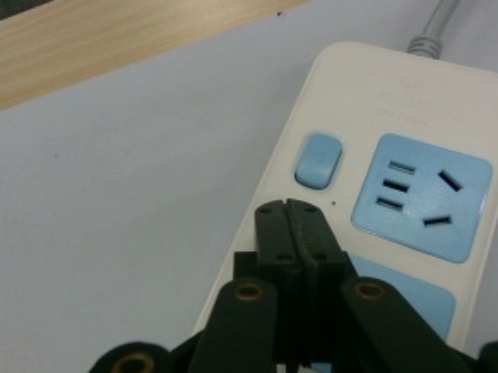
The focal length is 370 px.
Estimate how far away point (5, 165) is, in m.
0.178
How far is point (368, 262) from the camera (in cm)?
10.7
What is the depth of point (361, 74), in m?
0.129
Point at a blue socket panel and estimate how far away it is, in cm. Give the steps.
Pixel: (423, 195)
Edge pixels: (364, 179), (479, 214)
Span in the image = √((479 − 364)² + (214 − 179)²) = 120 px
True span ≈ 3.4 cm
Distance = focal length × true span / span in the image = 370 × 3.4 / 120 = 10.5 cm
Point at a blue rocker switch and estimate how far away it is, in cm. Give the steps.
Pixel: (319, 159)
Edge pixels: (308, 185), (328, 136)
Span in the image = √((328 − 308)² + (185 − 136)²) = 53 px
True span ≈ 1.8 cm
Distance = focal length × true span / span in the image = 370 × 1.8 / 53 = 12.6 cm
